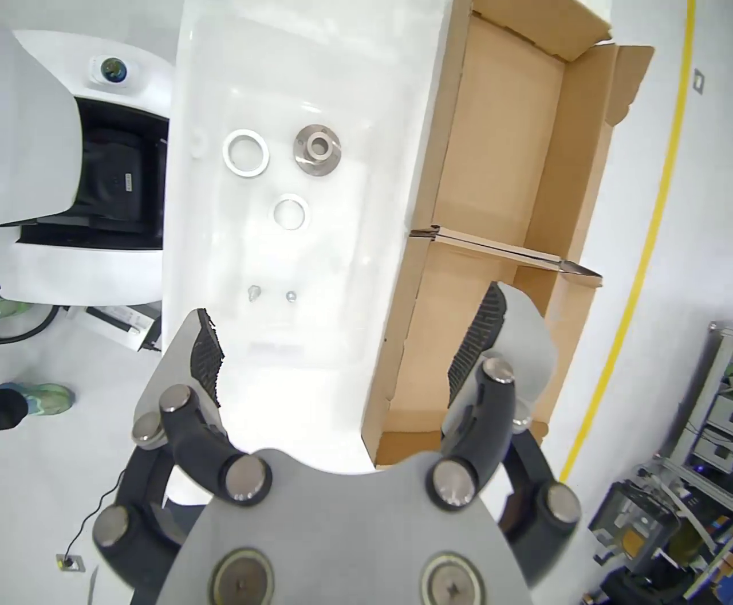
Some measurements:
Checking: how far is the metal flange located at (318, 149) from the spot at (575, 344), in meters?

0.625 m

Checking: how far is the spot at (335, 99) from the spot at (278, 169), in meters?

0.107 m

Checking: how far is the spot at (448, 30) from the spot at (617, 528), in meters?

3.332 m

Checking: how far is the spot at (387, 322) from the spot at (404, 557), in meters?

0.359 m

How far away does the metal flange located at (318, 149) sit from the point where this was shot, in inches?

12.3 in

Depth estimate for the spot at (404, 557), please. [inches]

1.8 in

